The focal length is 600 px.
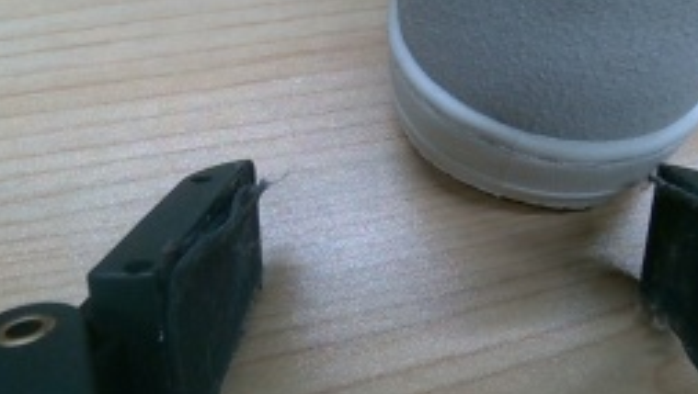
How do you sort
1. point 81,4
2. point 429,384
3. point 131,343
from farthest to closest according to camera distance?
1. point 81,4
2. point 429,384
3. point 131,343

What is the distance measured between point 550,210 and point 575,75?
1.49 inches

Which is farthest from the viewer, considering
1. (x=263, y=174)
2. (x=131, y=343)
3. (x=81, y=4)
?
(x=81, y=4)

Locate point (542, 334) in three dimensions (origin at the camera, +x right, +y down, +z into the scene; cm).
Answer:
(3.3, 2.4, 10.1)

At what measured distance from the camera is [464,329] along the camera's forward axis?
0.337 ft

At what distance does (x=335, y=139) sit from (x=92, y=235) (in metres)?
0.049

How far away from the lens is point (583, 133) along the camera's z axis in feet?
0.287

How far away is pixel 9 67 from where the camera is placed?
13.5 cm

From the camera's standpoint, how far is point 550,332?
10.1 cm

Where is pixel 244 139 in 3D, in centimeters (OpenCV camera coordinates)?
(-2.1, -1.2, 12.3)

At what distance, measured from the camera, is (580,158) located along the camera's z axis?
9.1 cm

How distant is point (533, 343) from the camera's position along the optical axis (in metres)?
0.101

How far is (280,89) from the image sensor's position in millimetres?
128

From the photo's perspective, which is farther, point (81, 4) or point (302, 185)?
point (81, 4)

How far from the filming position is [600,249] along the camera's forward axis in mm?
107

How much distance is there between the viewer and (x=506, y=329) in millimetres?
102

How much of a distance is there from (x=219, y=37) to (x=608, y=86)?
0.088 m

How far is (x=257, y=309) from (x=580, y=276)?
2.27 inches

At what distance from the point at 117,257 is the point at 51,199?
6.0 cm

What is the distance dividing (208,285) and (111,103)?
0.231 ft

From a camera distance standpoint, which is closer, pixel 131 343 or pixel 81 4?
pixel 131 343

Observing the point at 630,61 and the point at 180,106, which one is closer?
the point at 630,61

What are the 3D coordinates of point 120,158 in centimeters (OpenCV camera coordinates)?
(-4.5, -0.8, 12.3)
